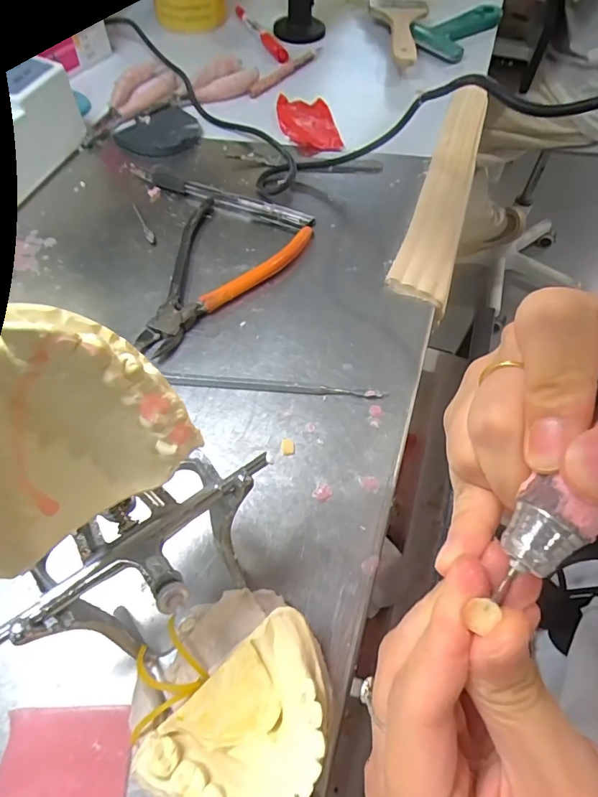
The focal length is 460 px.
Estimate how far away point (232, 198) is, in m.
0.351
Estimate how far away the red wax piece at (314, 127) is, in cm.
41.9
